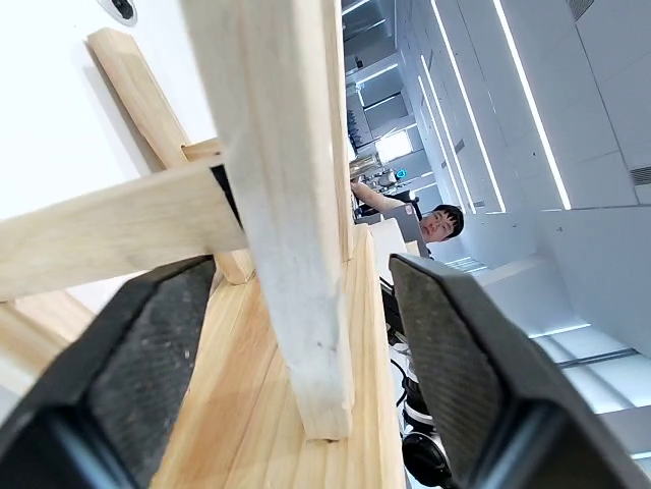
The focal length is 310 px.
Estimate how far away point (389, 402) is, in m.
0.122
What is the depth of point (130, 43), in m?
0.241
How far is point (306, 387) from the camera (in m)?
0.090
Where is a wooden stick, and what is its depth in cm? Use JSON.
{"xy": [168, 216], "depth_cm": 7.8}
